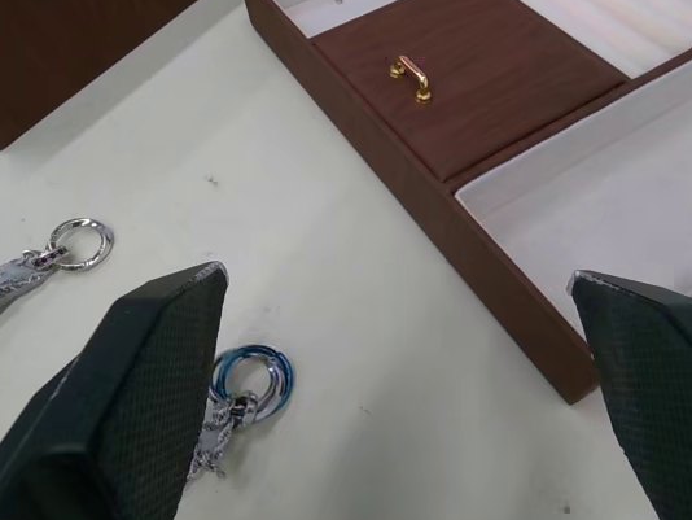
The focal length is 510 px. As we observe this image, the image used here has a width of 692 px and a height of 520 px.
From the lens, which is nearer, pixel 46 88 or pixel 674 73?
pixel 674 73

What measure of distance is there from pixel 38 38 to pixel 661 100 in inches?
9.33

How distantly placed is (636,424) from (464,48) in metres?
0.139

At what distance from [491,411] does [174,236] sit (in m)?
0.119

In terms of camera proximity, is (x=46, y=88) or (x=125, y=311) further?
(x=46, y=88)

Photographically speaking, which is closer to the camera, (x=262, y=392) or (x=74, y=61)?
(x=262, y=392)

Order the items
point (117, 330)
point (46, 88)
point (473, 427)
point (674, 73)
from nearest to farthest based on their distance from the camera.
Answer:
point (117, 330) < point (473, 427) < point (674, 73) < point (46, 88)

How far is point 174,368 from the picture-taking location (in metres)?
0.075

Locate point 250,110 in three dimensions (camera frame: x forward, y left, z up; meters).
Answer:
(0.209, 0.040, 0.062)

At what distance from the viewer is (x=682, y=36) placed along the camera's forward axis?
0.174 meters

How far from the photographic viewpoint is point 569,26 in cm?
18.2

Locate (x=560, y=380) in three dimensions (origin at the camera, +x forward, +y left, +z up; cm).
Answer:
(13.6, -5.8, -3.3)

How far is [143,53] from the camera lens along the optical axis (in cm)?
23.0

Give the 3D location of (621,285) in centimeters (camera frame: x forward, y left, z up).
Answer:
(8.6, -4.8, -0.5)

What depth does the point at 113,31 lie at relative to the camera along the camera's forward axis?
218mm

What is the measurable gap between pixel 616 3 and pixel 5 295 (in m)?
0.242

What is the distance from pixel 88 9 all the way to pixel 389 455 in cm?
20.5

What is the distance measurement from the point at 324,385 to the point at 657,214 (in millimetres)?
126

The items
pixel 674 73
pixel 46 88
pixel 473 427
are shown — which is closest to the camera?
pixel 473 427

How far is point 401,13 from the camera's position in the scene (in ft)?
0.612

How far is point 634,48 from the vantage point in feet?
0.567

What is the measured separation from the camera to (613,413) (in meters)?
0.089

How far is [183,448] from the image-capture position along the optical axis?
0.260ft
